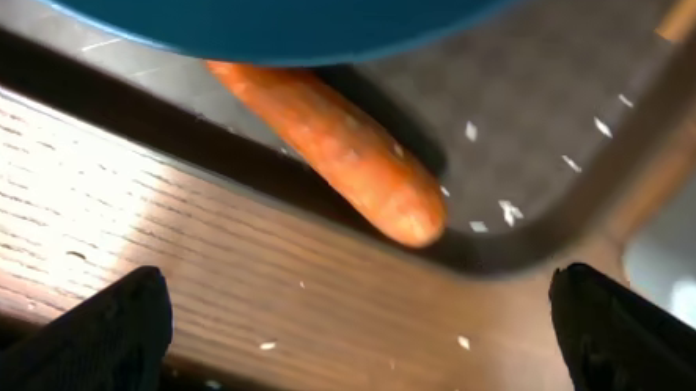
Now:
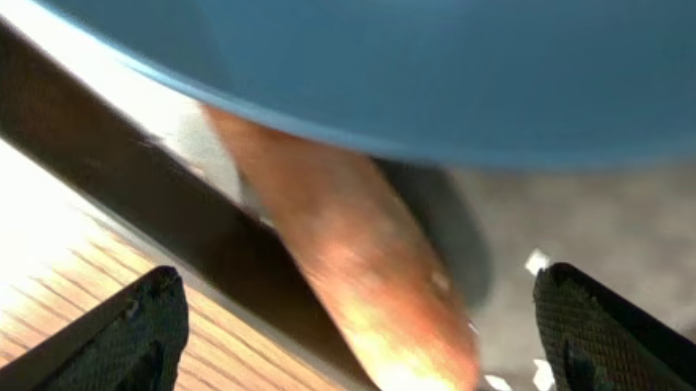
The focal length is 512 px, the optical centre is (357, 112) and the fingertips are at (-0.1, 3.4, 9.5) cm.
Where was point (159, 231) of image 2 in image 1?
[216, 165]
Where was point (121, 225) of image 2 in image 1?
[193, 164]
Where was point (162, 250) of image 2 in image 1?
[223, 178]
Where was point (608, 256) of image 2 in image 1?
[520, 114]
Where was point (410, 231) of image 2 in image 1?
[370, 124]
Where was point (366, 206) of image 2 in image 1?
[335, 111]
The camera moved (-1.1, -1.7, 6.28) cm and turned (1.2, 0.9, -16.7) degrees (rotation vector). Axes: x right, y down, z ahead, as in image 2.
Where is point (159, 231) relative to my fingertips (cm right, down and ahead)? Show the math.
In image 1: (216, 165)
Lens distortion: small
Corrected for the turn = (216, 165) rotated by (-1.2, -0.9, 16.7) degrees = (196, 132)
Disparity in y = 132 - 231 = -99 px
Pixels from centre = 132 - 112 = 20 px
Depth = (focal length * move down - pixels from centre * move ahead) / disparity = (512 * (-1.7) - 20 * 6.28) / (-99) = (-870.4 - 125.6) / (-99) = -996 / (-99) = 10.1 cm
Right of the camera = (x - centre x) * depth / focal length = (159 - 357) * 10.1 / 512 = -3.9 cm
Down from the camera = (y - centre y) * depth / focal length = (231 - 112) * 10.1 / 512 = 2.3 cm
Offset = (right, down, depth) - fingertips = (-3.9, 2.3, 10.1) - (-0.1, 3.4, 9.5) = (-3.8, -1.1, 0.6) cm
If I closed now, would that point be between the fingertips? maybe
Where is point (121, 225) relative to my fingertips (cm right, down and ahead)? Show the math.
In image 1: (193, 164)
Lens distortion: small
Corrected for the turn = (193, 164) rotated by (-1.2, -0.9, 16.7) degrees = (174, 124)
Disparity in y = 124 - 225 = -101 px
Pixels from centre = 124 - 112 = 12 px
Depth = (focal length * move down - pixels from centre * move ahead) / disparity = (512 * (-1.7) - 12 * 6.28) / (-101) = (-870.4 - 75.36) / (-101) = -945.76 / (-101) = 9.4 cm
Right of the camera = (x - centre x) * depth / focal length = (121 - 357) * 9.4 / 512 = -4.3 cm
Down from the camera = (y - centre y) * depth / focal length = (225 - 112) * 9.4 / 512 = 2.1 cm
Offset = (right, down, depth) - fingertips = (-4.3, 2.1, 9.4) - (-0.1, 3.4, 9.5) = (-4.2, -1.3, -0.1) cm
If I closed now, would that point be between the fingertips? maybe
